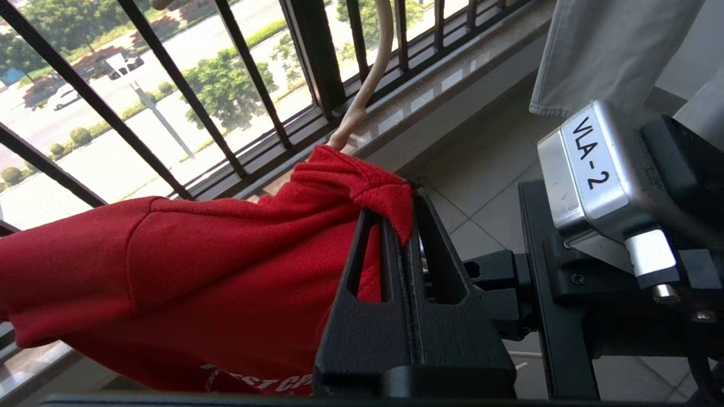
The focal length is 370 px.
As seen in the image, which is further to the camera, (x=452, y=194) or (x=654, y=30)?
(x=452, y=194)

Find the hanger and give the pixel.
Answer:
[370,85]

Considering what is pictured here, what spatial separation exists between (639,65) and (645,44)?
0.110 feet

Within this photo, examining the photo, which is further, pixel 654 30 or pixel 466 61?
pixel 466 61

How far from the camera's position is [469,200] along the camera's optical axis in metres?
1.15

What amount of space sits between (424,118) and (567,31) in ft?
1.54

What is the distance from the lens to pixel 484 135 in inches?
50.34

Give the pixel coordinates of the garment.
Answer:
(170, 265)

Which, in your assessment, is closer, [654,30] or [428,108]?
[654,30]

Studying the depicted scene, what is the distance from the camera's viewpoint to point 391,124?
1004 mm

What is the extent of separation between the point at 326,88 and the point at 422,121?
31.3cm

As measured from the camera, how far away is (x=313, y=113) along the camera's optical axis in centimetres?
99.0

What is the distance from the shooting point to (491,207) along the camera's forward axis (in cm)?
112.8

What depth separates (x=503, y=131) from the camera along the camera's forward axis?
4.186 feet

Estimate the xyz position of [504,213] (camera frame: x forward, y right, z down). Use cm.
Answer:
(111.2, 42.8, 1.6)

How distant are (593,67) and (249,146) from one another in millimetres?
767

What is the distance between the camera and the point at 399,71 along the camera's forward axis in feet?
3.34

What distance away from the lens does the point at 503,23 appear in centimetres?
112.8

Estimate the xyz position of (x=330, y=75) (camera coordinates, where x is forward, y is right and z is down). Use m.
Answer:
(0.908, -0.078, -0.327)
